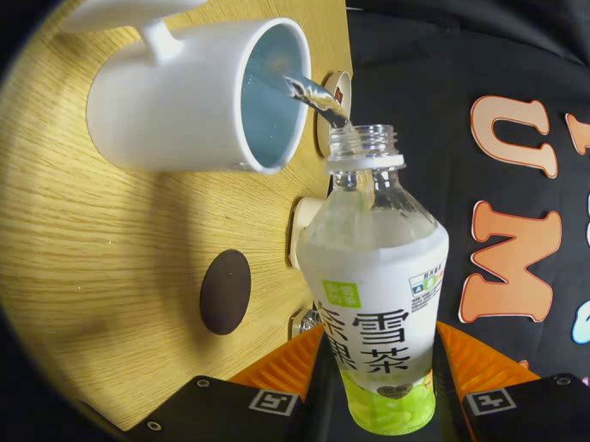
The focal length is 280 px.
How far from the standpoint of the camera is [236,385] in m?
0.082

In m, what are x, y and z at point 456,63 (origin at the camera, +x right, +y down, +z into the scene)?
(0.461, -0.574, 0.641)

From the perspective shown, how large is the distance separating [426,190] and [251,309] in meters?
0.514

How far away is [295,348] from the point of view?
12.1 cm

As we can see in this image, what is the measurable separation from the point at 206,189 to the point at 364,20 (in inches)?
35.51

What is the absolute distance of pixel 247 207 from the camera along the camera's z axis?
1.011 ft

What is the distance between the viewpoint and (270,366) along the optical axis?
0.105 metres

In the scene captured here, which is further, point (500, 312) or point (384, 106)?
point (384, 106)

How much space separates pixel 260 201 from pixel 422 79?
0.679 metres

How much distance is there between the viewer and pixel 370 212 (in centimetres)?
8.8

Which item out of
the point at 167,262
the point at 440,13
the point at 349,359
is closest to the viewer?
the point at 349,359

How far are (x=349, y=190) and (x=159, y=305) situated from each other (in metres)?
0.170

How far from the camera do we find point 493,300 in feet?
1.761

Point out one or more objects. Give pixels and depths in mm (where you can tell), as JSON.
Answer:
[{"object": "clear labelled bottle", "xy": [378, 282]}, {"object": "white cup", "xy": [189, 102]}, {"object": "dark round coaster", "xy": [225, 292], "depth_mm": 275}, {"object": "wooden table", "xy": [86, 248]}]

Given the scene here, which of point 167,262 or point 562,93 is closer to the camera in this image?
point 167,262

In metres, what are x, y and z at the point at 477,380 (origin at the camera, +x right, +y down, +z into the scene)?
(0.059, 0.069, 0.070)

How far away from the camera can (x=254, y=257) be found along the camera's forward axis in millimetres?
338

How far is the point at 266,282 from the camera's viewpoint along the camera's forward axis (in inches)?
14.87
